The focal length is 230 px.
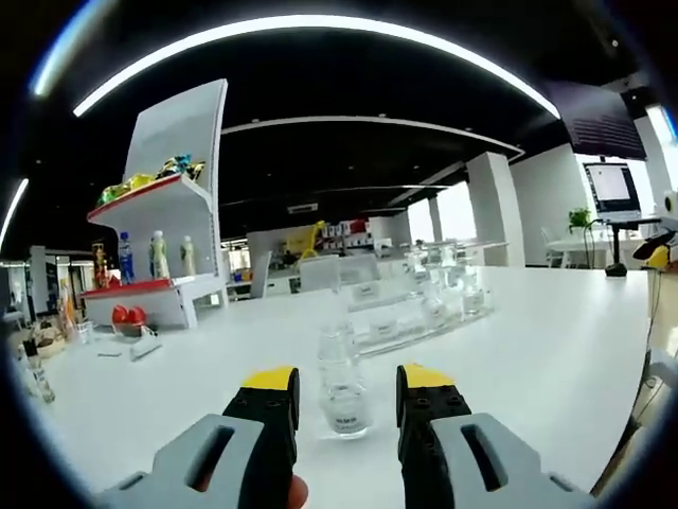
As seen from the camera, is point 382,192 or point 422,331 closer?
point 422,331

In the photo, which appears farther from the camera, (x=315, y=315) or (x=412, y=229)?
(x=412, y=229)

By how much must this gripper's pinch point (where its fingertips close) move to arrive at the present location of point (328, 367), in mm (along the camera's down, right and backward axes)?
(44, -12, -53)

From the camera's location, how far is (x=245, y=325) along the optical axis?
601 mm

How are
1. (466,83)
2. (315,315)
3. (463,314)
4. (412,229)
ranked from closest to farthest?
(463,314)
(315,315)
(466,83)
(412,229)

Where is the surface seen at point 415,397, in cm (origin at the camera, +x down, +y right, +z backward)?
(5.2, 2.6, -6.9)

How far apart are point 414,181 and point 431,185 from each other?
452mm

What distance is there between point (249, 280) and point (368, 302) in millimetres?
2457

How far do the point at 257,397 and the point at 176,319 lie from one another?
720 mm

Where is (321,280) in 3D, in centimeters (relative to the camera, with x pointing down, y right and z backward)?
(12.3, -13.4, -121.7)

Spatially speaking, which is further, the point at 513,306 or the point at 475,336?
the point at 513,306

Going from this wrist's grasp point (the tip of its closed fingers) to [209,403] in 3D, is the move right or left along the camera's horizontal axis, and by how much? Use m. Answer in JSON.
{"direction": "left", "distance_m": 0.179}

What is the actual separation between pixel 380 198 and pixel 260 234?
11.250 ft

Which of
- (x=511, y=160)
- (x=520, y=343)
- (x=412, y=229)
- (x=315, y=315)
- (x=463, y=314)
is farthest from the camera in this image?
(x=412, y=229)

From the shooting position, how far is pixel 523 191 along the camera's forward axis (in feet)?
12.57

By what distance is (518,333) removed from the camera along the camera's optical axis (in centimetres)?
28.0

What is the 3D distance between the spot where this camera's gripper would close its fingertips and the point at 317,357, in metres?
0.27

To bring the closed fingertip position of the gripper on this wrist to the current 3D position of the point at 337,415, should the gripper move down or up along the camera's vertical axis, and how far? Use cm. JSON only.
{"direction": "down", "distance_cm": 8.5}

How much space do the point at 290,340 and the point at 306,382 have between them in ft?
0.61

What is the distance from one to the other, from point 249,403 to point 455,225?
232.88 inches

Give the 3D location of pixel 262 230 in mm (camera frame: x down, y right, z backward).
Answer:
(-756, -2330, -5899)

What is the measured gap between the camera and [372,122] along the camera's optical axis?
9.361ft

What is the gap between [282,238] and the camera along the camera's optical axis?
598.5cm

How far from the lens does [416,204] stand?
587.8cm

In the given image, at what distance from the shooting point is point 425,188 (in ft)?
17.74

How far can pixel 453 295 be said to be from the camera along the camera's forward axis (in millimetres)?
409

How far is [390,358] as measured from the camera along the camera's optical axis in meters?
0.32
